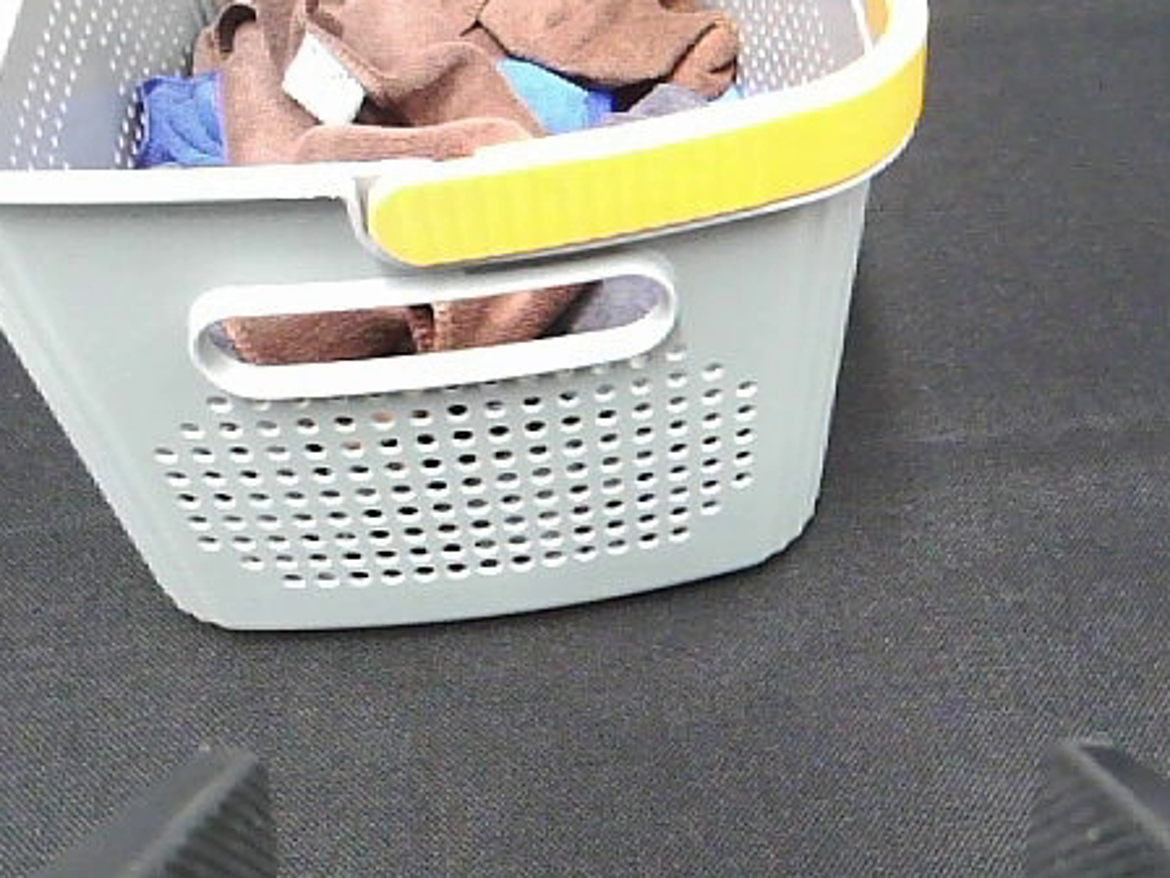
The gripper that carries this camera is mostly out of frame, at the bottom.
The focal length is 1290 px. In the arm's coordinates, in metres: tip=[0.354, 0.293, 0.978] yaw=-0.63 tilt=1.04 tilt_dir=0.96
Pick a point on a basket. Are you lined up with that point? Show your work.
Basket: at (643, 453)
Spot straight below the gripper: below the picture
Gap right in the picture ~ -0.003 m
Gap up in the picture ~ 0.201 m
Picture right, in the arm's axes = (cos(yaw), sin(yaw)) = (cos(-0.63), sin(-0.63)) = (0.808, -0.589)
Picture up, in the arm's axes = (-sin(yaw), cos(yaw)) = (0.589, 0.808)
Move = gap right * picture right + gap up * picture up = -0.003 * (0.808, -0.589) + 0.201 * (0.589, 0.808) = (0.116, 0.164) m
New position = tip + move = (0.354, 0.293) + (0.116, 0.164) = (0.470, 0.457) m
Length of the move = sqrt(0.116**2 + 0.164**2) = 0.201 m
Lined up (within 0.02 m)? 0.201 >= 0.02, so no
